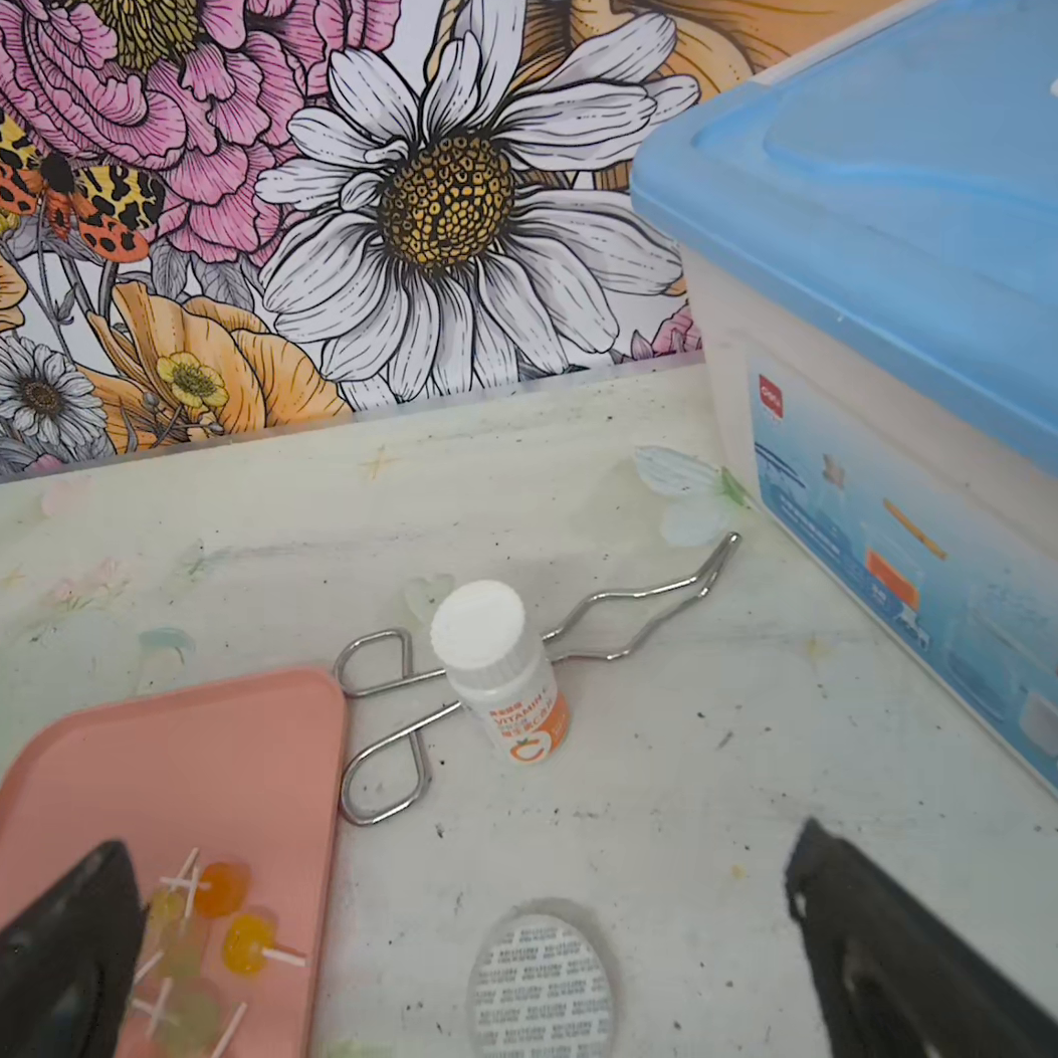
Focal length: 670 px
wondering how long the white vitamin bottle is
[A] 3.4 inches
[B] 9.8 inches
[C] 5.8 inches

A

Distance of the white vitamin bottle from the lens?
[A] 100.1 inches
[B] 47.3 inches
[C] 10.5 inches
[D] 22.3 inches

C

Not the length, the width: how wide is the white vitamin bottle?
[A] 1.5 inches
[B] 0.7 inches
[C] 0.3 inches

A

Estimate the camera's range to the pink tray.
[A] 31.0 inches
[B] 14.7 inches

B

